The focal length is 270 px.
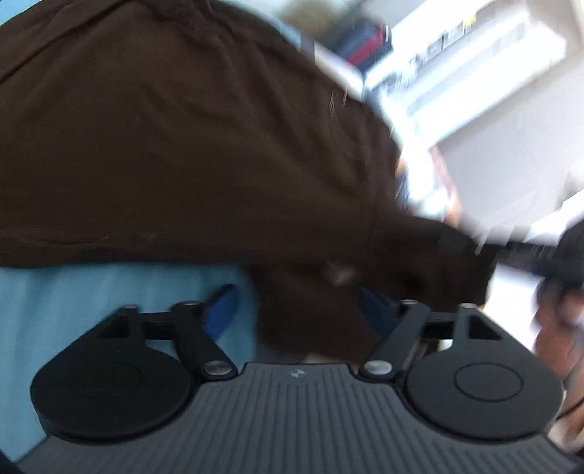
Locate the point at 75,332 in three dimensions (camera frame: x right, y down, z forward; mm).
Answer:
(-108, 50, 92)

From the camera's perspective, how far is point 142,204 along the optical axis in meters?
0.140

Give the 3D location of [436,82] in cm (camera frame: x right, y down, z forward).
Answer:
(130.0, -138.4, 204.7)

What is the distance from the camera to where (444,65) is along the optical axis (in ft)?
6.181

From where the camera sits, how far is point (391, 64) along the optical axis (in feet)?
3.694

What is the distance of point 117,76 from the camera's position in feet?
0.503

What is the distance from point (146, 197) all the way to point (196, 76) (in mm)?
134

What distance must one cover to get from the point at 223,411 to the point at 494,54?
2.923 m

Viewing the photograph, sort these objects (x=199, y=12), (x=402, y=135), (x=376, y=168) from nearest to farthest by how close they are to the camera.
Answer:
(x=199, y=12) < (x=376, y=168) < (x=402, y=135)

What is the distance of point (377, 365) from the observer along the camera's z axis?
6.1 centimetres

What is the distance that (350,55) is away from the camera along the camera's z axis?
3.224 ft

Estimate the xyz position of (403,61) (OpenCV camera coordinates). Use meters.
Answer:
(0.537, -0.857, 1.123)

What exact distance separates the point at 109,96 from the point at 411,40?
1387mm

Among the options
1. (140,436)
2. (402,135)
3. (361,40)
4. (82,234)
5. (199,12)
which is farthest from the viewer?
(361,40)

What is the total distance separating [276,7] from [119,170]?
1.806 m

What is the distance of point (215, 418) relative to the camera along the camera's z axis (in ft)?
0.150

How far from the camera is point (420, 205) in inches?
16.42

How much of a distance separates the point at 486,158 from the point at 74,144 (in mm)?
1920

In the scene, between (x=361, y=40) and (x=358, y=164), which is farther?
(x=361, y=40)

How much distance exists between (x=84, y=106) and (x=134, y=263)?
0.388 ft

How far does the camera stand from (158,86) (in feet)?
0.570

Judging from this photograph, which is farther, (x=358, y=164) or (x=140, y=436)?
(x=358, y=164)

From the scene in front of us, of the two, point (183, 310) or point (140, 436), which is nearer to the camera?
point (140, 436)
